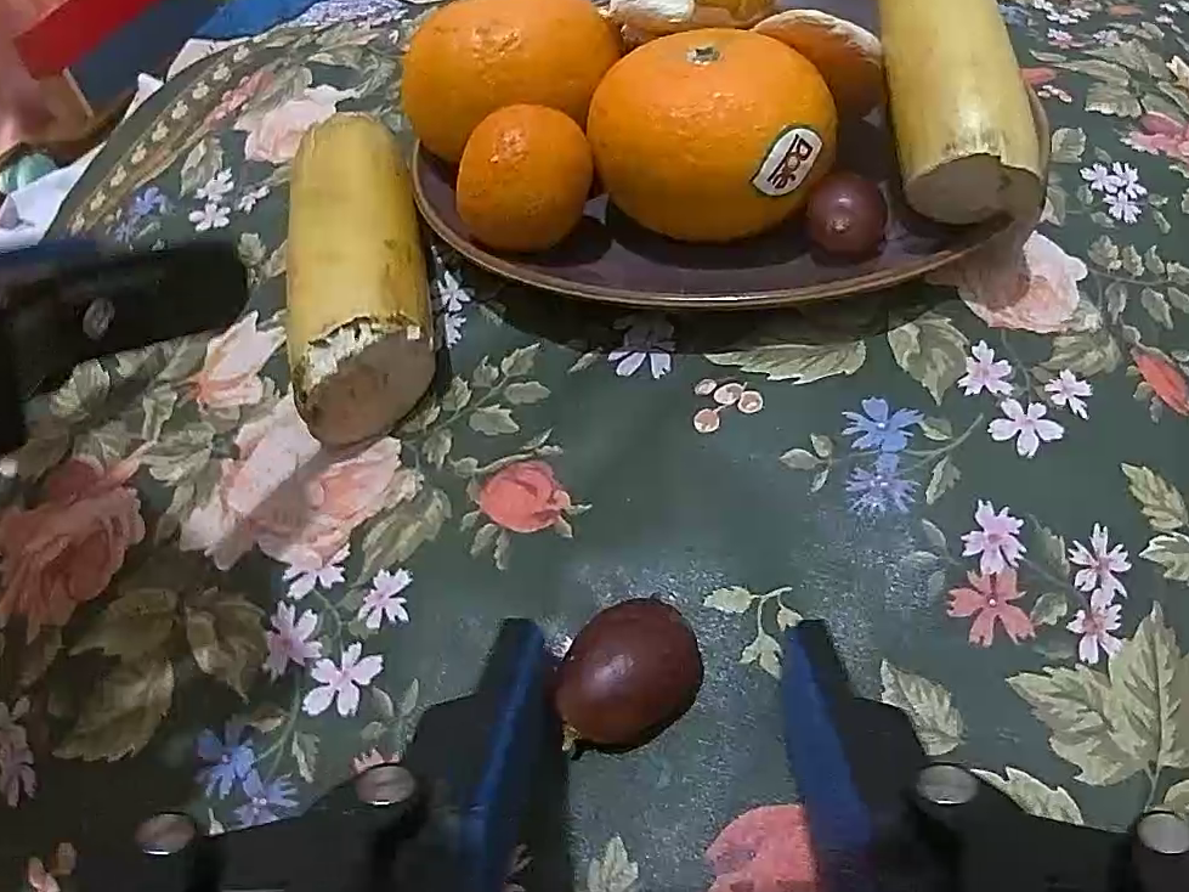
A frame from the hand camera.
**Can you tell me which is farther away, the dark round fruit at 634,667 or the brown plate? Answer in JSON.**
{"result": "brown plate"}

